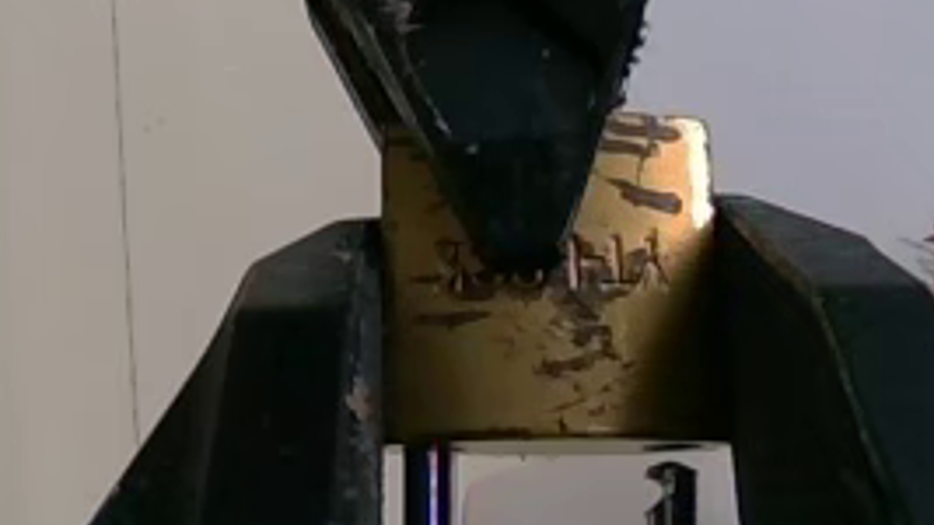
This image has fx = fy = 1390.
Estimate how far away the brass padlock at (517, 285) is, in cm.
9.7
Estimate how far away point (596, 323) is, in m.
0.09
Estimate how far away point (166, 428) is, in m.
0.08
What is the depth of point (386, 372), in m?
0.09
